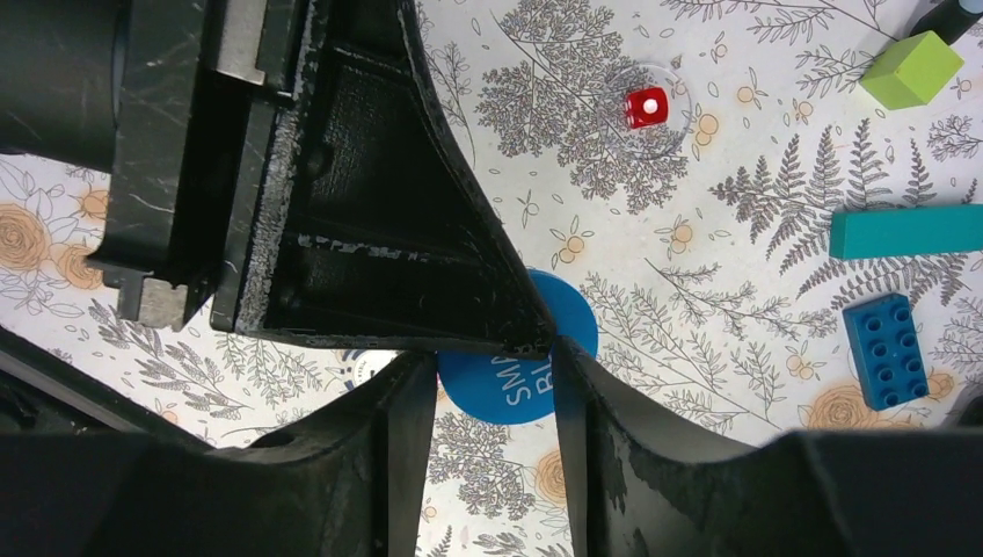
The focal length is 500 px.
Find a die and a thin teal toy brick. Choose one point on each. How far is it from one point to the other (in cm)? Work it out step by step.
Die: at (646, 103), depth ~ 24.7 cm
Thin teal toy brick: at (923, 231), depth ~ 26.7 cm
Offset across the image ~ 16.8 cm
Depth offset = 26.7 - 24.7 = 2.0 cm
Total distance = sqrt(offset across the image**2 + depth offset**2) = sqrt(16.8**2 + 2.0**2) = 16.9 cm
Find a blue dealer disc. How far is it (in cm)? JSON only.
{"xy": [500, 388], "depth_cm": 14.6}
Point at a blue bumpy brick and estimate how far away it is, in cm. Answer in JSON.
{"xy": [879, 319], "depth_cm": 27.7}
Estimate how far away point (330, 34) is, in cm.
9.2
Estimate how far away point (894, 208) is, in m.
0.278
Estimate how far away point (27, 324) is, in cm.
30.1
